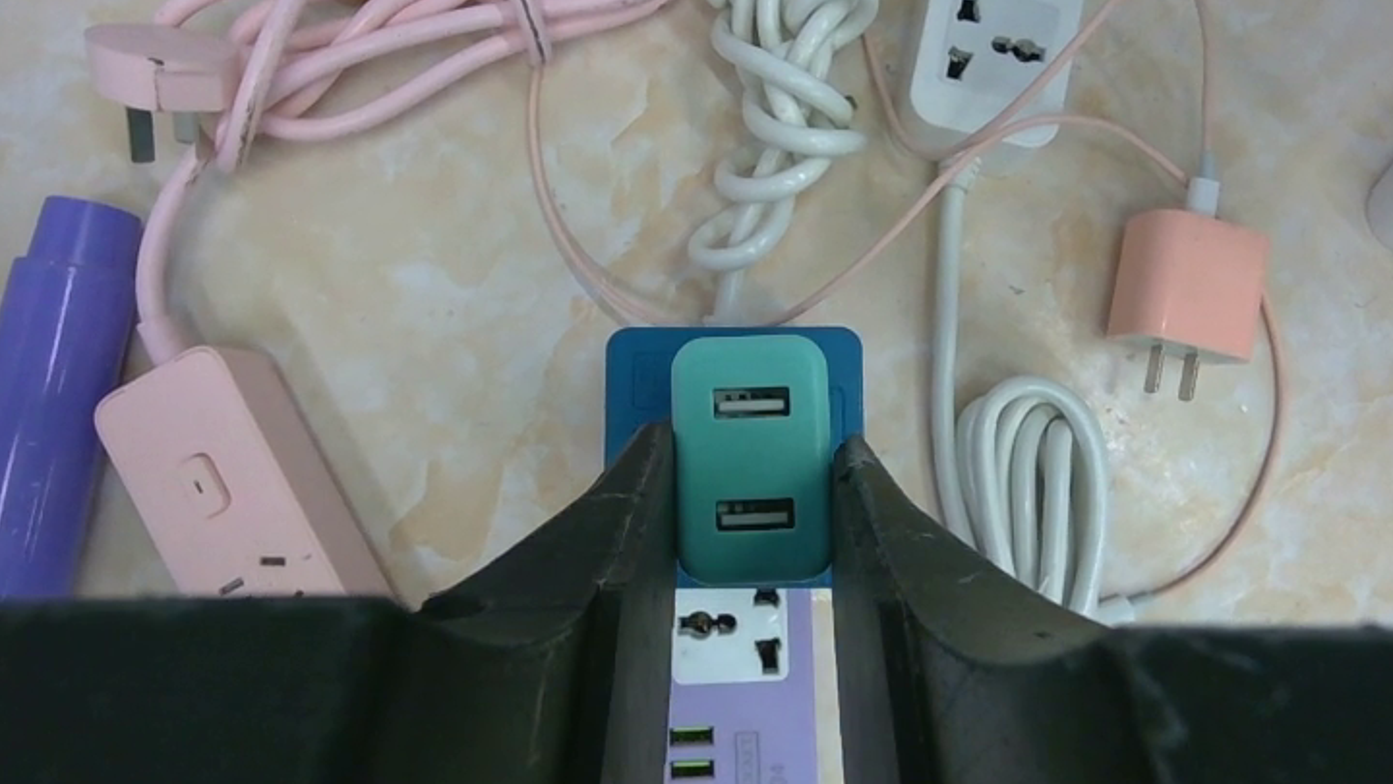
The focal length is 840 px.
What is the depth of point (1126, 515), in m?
0.28
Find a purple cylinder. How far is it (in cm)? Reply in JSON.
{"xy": [12, 525], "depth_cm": 23.6}
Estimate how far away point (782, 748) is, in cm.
24.3
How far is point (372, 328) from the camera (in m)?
0.28
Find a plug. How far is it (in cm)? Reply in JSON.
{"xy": [1192, 270], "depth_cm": 26.2}
